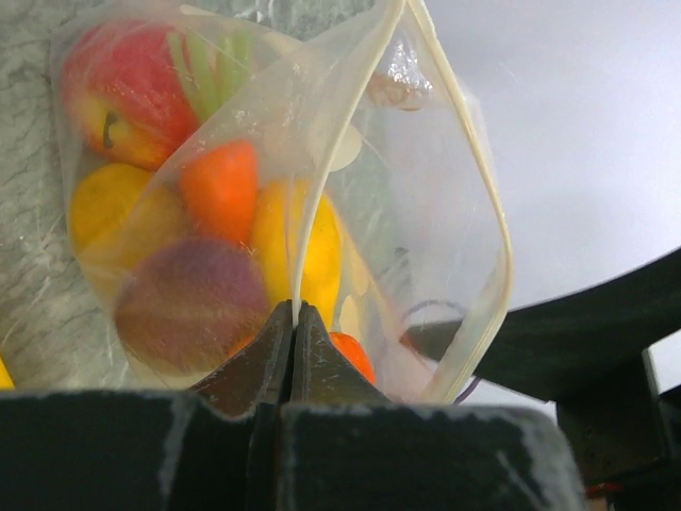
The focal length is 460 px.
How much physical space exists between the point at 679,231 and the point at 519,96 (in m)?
0.208

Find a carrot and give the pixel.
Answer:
(221,186)

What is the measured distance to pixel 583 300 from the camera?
6.89 inches

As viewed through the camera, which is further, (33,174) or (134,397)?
(33,174)

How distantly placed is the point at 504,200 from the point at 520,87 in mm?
127

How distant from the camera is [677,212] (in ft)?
1.513

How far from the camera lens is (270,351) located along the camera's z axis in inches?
3.84

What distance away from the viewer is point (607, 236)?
507 millimetres

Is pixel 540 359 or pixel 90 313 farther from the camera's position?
pixel 90 313

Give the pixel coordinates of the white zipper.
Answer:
(487, 183)

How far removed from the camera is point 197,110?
228 mm

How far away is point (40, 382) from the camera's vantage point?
10.37 inches

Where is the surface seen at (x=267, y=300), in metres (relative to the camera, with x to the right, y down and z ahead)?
(-0.028, 0.017, 0.173)

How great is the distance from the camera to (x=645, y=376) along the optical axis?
17.6 centimetres

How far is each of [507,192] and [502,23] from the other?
179 millimetres

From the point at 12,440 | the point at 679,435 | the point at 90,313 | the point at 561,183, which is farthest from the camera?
the point at 561,183

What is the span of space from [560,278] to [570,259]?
0.029m

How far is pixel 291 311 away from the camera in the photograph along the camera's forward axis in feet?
0.425

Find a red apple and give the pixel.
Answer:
(125, 89)

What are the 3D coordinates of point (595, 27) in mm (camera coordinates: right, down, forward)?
(234, -210, 431)
